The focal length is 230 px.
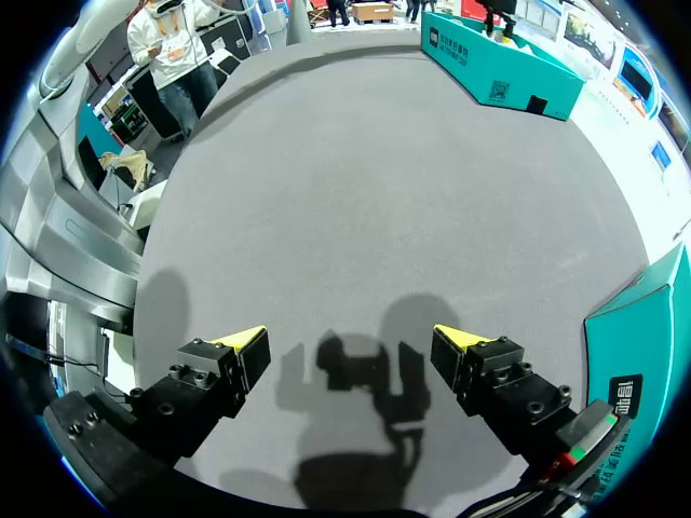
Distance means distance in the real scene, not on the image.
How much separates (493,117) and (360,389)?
459mm

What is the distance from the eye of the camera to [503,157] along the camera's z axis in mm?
263

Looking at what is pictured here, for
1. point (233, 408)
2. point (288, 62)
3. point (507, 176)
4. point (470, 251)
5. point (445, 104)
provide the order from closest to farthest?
point (233, 408), point (470, 251), point (507, 176), point (445, 104), point (288, 62)

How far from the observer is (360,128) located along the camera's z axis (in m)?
0.308

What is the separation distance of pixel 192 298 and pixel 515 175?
0.453m

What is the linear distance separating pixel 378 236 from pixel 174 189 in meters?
0.369

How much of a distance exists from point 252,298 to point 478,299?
0.750 ft

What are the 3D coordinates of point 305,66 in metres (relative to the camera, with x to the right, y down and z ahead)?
(-0.121, -0.484, 0.460)

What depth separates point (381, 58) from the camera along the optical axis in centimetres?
43.8

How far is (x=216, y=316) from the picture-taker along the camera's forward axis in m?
0.214

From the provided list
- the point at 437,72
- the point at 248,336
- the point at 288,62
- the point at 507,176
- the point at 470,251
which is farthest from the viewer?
the point at 288,62

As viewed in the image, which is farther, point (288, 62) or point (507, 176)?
point (288, 62)

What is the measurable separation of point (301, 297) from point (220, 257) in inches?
4.66

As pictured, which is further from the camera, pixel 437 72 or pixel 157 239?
pixel 437 72

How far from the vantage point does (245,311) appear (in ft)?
0.703

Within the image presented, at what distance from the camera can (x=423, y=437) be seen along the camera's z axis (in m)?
0.146

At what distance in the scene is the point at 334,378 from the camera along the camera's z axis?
18.1 centimetres

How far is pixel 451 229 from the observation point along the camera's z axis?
0.743 ft

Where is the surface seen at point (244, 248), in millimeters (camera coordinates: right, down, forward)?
(-122, 1, 245)

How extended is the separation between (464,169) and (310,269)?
226mm

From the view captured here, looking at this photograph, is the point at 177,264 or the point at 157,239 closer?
the point at 177,264

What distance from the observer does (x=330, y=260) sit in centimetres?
22.8

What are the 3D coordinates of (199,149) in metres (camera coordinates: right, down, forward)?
(-0.301, -0.196, 0.352)
